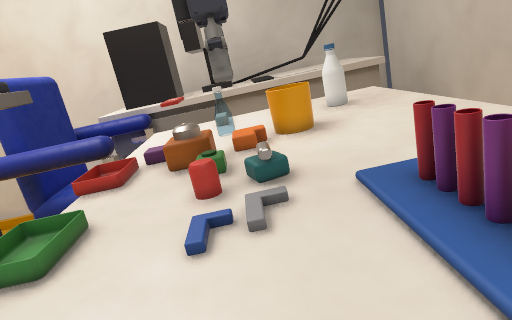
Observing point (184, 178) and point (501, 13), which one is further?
point (501, 13)

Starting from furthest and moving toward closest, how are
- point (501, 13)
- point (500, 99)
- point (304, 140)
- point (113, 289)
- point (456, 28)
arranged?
1. point (456, 28)
2. point (500, 99)
3. point (501, 13)
4. point (304, 140)
5. point (113, 289)

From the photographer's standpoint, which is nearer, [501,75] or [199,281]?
[199,281]

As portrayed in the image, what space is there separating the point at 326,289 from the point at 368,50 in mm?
3042

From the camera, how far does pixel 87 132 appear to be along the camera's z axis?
2.000 m

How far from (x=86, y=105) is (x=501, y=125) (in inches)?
125.58

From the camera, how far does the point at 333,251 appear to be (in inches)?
12.98

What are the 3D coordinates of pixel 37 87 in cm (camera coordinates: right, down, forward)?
(-105.6, -35.0, 167.7)

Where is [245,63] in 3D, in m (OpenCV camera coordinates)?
(-0.089, -0.822, 2.955)

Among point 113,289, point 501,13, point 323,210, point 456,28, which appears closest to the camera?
point 113,289

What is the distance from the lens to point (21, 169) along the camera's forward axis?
4.427 feet

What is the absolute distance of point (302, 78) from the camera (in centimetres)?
207.2

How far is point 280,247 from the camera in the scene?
356mm

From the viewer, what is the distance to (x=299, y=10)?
113.00 inches

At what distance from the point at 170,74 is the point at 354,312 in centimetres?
213.9

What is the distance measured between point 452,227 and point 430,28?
7.693 feet

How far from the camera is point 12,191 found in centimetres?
312.6

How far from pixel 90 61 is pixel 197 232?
294.8 centimetres

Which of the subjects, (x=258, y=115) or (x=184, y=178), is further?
(x=258, y=115)

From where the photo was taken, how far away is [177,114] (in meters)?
2.100

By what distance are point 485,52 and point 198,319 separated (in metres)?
2.079

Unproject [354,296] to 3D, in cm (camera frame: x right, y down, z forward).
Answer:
(7.5, 10.5, 26.6)

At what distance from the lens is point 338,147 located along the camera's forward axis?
2.154ft
